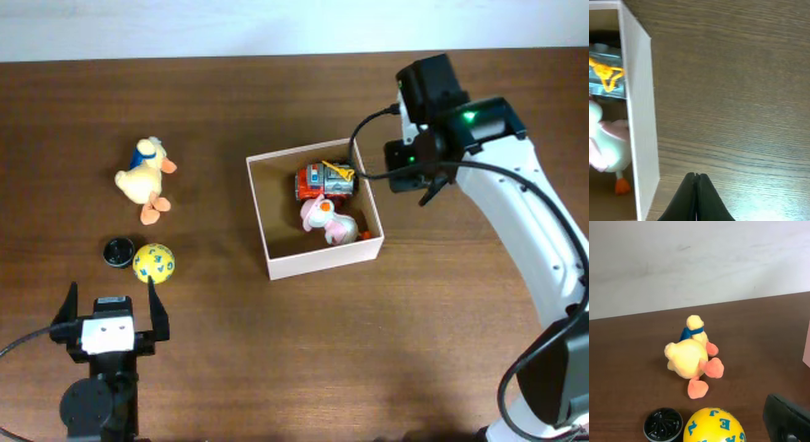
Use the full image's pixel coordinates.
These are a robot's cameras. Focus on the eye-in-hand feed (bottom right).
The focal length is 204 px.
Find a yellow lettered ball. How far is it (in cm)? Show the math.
Position in the image: (714, 429)
Edge pixels: (685, 426), (741, 426)
Size in the image = 741 - 685 = 56 px
Real size: about 6.0 cm
Depth = focal length * real size / size in the image = 204 * 6.0 / 56 = 21.9 cm
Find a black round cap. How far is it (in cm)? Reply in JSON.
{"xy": [663, 425], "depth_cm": 25.3}
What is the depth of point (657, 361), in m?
0.418
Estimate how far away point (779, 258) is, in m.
0.537
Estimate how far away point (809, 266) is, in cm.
53.9
